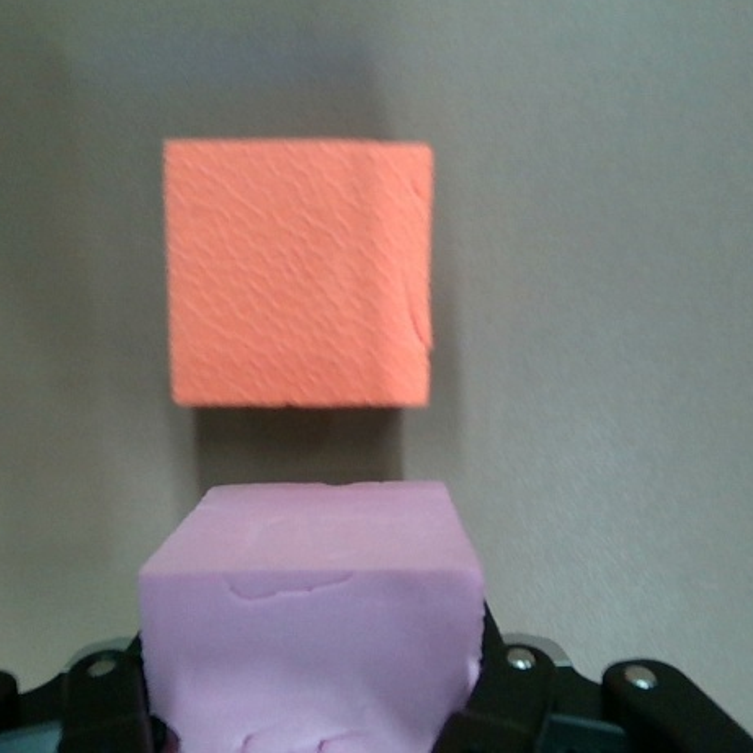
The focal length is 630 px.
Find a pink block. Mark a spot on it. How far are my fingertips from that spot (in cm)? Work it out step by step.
Where the fingertips would meet: pixel (328, 593), depth ≈ 16.4 cm
Pink block: pixel (312, 613), depth ≈ 10.6 cm
Ahead = object depth − fingertip depth = 10.6 − 16.4 = -5.8 cm
Right of the fingertips ≈ 0.1 cm
Down from the fingertips ≈ -1.8 cm
Straight-line distance = √(ahead² + right² + down²) = √((-5.8)² + 0.1² + (-1.8)²) = 6.1 cm
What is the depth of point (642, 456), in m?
0.205
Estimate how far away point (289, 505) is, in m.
0.141
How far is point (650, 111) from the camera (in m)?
0.191
